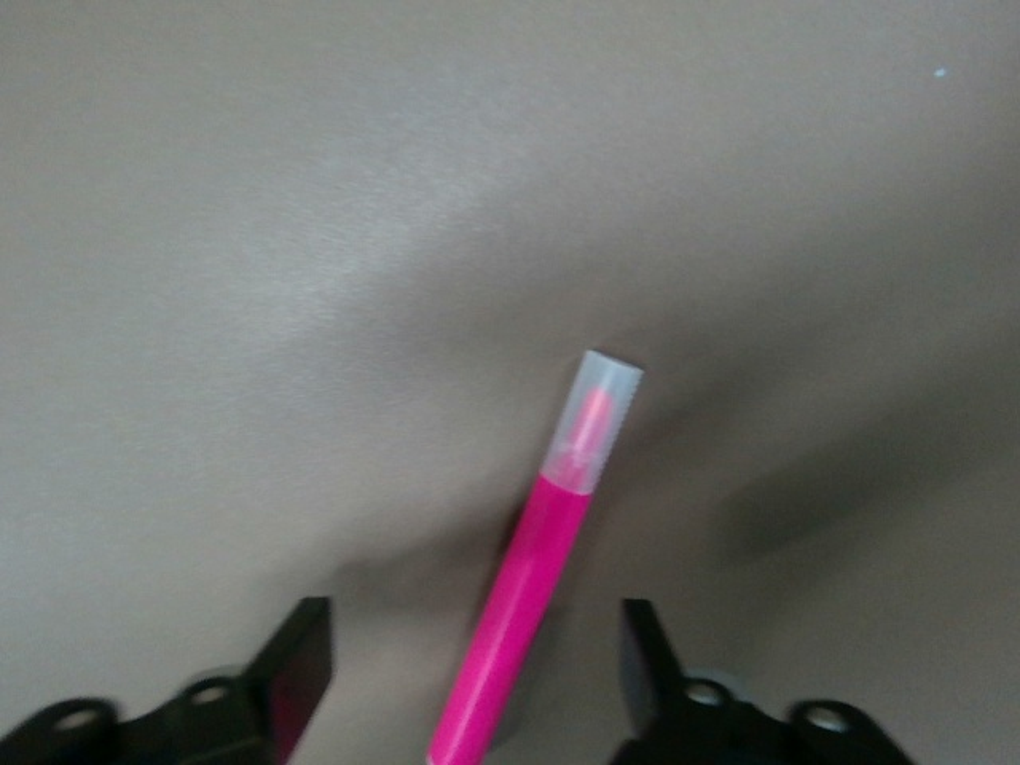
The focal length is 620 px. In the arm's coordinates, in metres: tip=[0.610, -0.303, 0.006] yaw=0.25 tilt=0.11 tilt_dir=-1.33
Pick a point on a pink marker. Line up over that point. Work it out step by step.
Pink marker: pixel (608, 381)
Going straight down, the gripper lands at: (477, 606)
Offset right in the image ≈ 0.035 m
Offset up in the image ≈ 0.063 m
Image right, in the arm's axes = (cos(yaw), sin(yaw)) = (cos(0.25), sin(0.25)) = (0.969, 0.247)
Image up, in the arm's axes = (-sin(yaw), cos(yaw)) = (-0.247, 0.969)
Move = offset right × image right + offset up × image up = 0.035 × (0.969, 0.247) + 0.063 × (-0.247, 0.969) = (0.018, 0.070) m
Goal = tip + move = (0.610, -0.303) + (0.018, 0.070) = (0.628, -0.233) m
Distance to move = √(0.018² + 0.070²) = 0.072 m
Lined up to begin with (within 0.02 m)? 0.072 ≥ 0.02, so no
